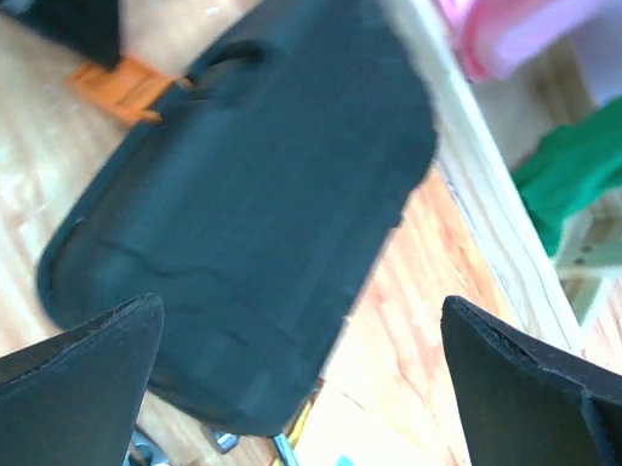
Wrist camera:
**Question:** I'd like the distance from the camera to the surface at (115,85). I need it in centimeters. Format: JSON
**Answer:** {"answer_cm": 25.9}

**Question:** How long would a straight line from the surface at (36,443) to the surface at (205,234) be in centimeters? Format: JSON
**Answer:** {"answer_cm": 13.5}

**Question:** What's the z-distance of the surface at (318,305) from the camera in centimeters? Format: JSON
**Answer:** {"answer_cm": 25.4}

